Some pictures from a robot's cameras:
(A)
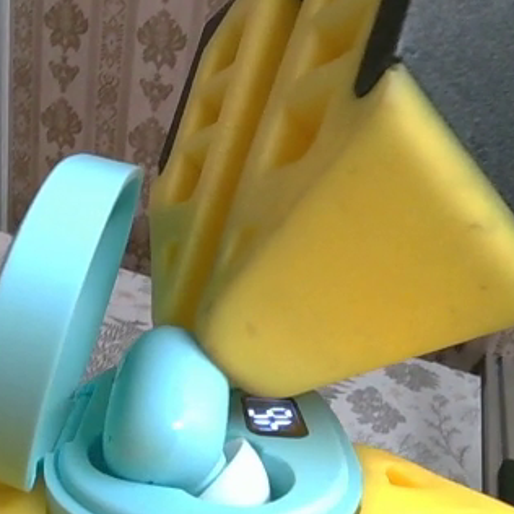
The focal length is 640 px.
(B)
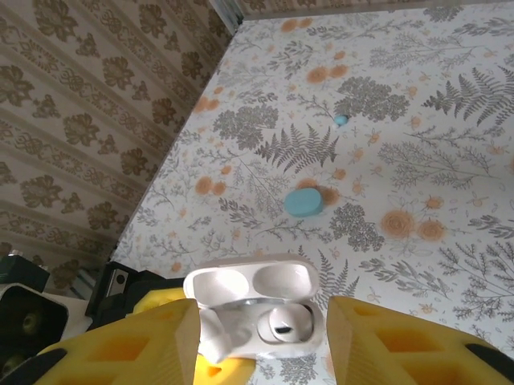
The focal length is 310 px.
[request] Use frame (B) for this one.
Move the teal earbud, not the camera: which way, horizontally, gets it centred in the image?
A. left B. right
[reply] A
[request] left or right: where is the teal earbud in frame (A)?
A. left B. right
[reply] A
